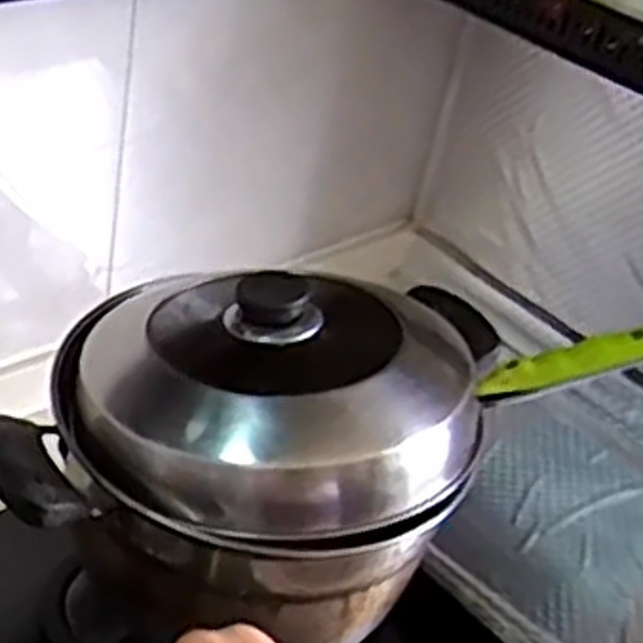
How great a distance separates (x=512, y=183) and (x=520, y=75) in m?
0.123

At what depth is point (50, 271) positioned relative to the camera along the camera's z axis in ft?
2.965

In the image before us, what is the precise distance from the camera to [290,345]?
0.642m

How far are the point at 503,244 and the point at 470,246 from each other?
40 mm

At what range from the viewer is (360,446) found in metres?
0.606

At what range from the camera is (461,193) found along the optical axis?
4.039ft

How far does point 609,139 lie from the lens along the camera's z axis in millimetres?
1079

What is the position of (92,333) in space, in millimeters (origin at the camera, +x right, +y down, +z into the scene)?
(-140, 8, 667)

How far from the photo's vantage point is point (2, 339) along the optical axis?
885 millimetres

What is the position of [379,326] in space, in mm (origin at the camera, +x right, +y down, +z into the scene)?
(34, 2, 691)

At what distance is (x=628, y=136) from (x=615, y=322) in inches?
7.27

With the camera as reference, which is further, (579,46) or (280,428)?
(579,46)

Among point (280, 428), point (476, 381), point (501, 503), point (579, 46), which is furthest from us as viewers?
point (501, 503)

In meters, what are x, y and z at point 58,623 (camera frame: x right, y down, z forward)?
(-0.189, 0.215, 0.787)

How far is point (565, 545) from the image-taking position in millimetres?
994

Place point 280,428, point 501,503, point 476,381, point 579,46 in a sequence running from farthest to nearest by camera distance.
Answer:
point 501,503, point 579,46, point 476,381, point 280,428

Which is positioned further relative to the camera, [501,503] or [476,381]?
[501,503]

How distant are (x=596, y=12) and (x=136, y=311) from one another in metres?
0.438

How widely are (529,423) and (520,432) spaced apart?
2.0 cm

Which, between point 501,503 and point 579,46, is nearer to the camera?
point 579,46

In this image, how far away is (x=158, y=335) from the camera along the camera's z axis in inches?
25.33

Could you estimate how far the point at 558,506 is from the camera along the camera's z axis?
1023mm

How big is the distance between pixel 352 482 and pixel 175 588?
119 millimetres
